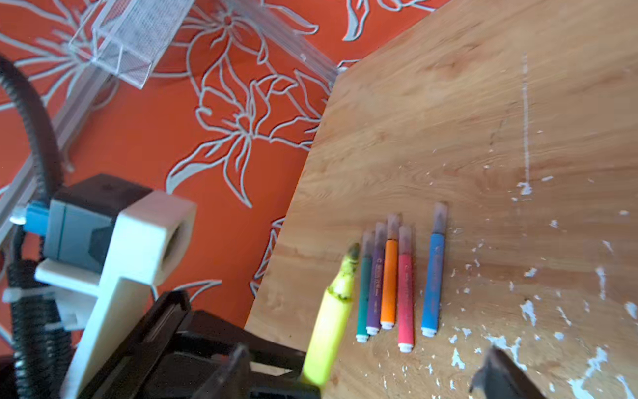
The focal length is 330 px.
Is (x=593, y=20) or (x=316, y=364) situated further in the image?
(x=593, y=20)

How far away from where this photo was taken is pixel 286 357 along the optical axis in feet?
0.628

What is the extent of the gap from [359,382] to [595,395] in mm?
245

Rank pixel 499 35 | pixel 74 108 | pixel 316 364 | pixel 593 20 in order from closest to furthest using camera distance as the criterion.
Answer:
pixel 316 364 → pixel 593 20 → pixel 499 35 → pixel 74 108

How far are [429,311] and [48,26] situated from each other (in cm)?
76.9

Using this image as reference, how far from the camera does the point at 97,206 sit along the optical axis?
14.4 centimetres

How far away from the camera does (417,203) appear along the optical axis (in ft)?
1.381

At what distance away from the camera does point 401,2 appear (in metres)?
0.625

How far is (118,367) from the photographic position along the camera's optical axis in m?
0.178

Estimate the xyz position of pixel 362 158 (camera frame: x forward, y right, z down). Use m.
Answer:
(0.590, 0.081, -0.070)

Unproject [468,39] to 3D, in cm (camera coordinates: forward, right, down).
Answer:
(45.6, 22.6, -22.6)

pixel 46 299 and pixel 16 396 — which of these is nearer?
pixel 46 299

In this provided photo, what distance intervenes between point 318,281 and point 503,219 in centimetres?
32.6

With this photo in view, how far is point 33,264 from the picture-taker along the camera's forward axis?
162mm

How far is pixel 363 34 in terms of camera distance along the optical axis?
0.745 m

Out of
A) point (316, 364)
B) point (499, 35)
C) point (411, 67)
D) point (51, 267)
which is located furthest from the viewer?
point (411, 67)

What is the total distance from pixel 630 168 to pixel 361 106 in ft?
1.653

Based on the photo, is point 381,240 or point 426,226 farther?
point 381,240

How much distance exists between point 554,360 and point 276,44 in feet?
2.734

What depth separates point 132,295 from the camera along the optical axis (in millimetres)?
169

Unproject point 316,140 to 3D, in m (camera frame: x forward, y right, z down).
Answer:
(0.824, -0.002, -0.139)

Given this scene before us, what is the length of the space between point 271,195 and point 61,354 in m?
0.660

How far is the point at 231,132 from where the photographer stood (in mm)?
784
